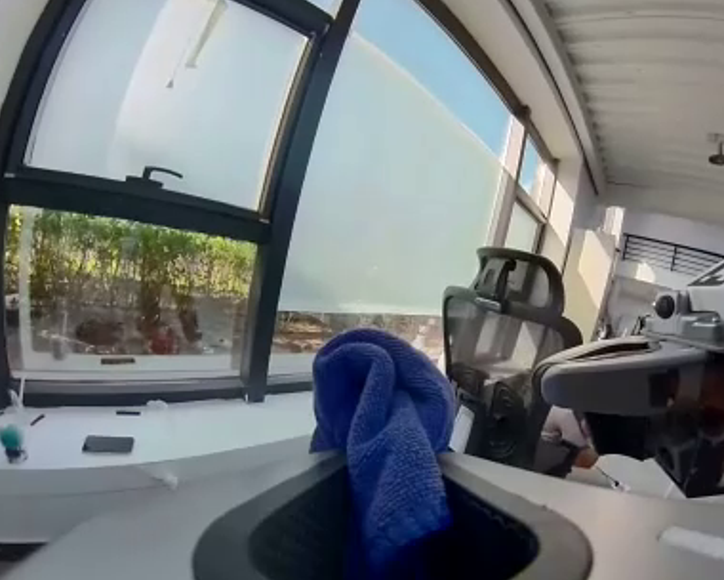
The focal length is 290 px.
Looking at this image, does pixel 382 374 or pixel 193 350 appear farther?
pixel 193 350

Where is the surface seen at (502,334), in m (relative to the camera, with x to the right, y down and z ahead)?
(0.435, 0.136, 0.823)

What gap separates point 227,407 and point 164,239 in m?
0.646

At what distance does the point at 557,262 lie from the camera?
2551mm

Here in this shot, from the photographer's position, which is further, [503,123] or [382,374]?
[503,123]

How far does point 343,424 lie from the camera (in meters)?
0.099

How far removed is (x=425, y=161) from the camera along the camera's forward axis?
1.517 metres

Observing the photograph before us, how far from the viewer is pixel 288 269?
1.170m

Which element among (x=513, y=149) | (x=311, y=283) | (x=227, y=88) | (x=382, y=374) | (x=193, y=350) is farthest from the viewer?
(x=513, y=149)

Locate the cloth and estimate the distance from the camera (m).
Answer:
[385,466], 0.075 m

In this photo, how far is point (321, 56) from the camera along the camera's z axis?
948 millimetres

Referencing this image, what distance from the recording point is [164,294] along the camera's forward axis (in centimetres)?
91.8

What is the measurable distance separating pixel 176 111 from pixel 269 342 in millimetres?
867

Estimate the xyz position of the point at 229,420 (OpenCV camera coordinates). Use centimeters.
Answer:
(-47.4, 45.4, 91.2)

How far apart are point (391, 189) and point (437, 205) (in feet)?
1.262

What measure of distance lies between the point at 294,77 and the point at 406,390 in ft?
4.059

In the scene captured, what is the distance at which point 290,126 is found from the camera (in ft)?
3.197

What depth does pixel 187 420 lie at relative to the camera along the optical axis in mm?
841
